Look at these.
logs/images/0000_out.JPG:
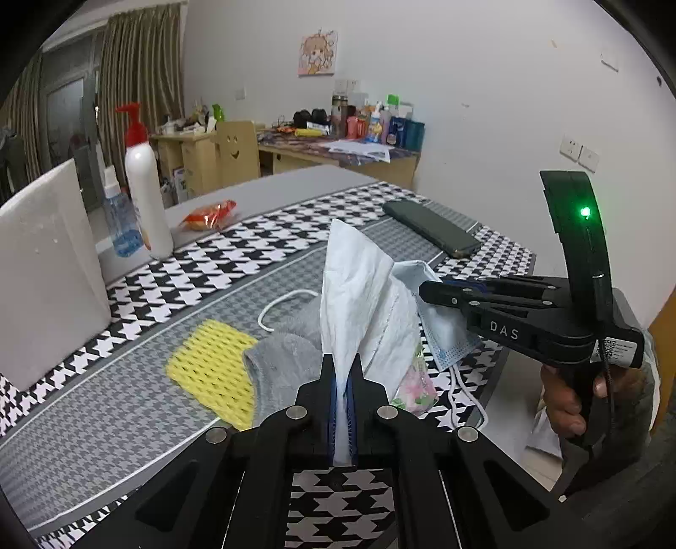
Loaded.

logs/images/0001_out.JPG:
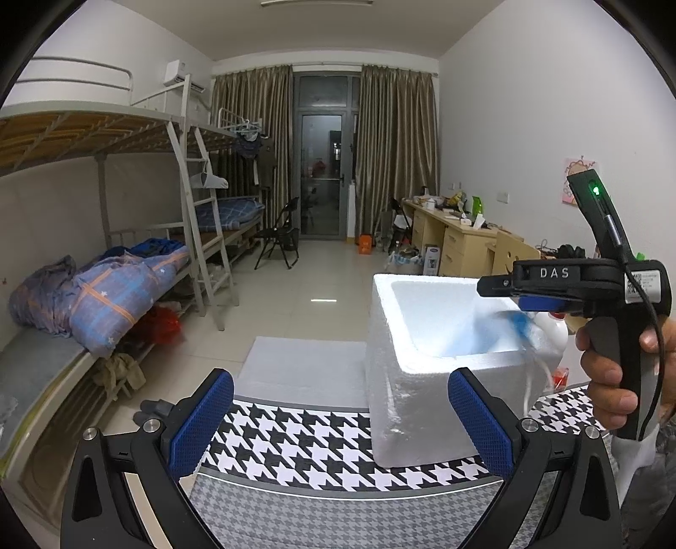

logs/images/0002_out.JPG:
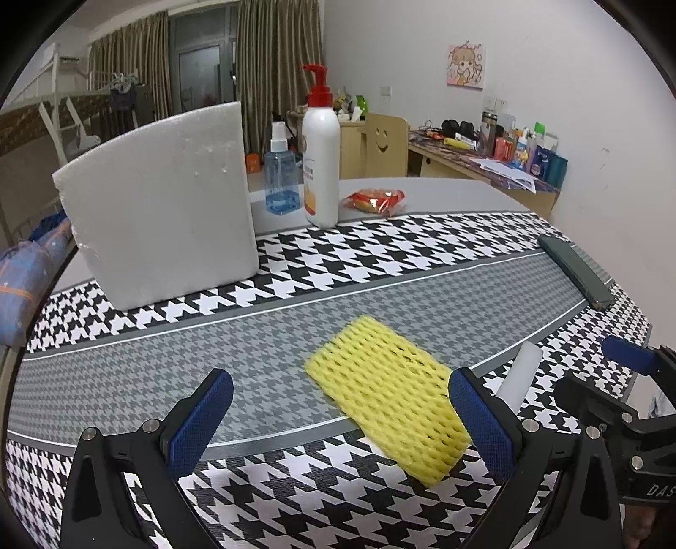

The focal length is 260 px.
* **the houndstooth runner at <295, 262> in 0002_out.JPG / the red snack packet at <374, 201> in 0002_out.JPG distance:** 6 inches
